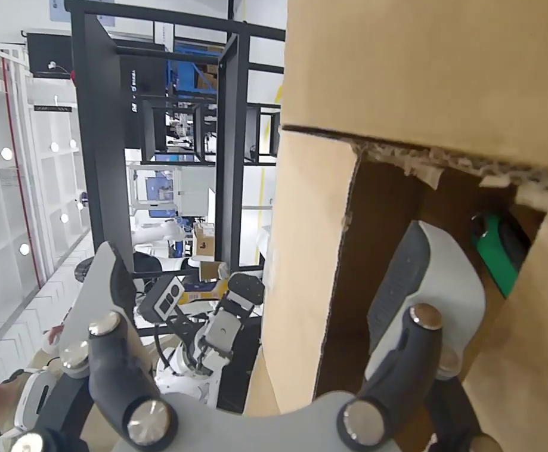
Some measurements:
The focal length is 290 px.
Q: Where along the depth axis is the spot at pixel x=242, y=277, counting from the camera?
a) 41.5 centimeters
b) 20.7 centimeters
c) 10.4 centimeters
A: a
Q: If I'm looking through this camera, how far away is the spot at pixel x=219, y=350?
a) 26.8 centimeters
b) 18.6 centimeters
c) 12.8 centimeters
d) 38.8 centimeters
A: d
Q: I'm checking: the spot at pixel x=401, y=285 further than 10 centimeters from the camera?
a) Yes
b) No
A: b
Q: Does the camera see the spot at pixel x=427, y=378 from a shorter distance than the spot at pixel x=346, y=200?
a) Yes
b) No
A: a
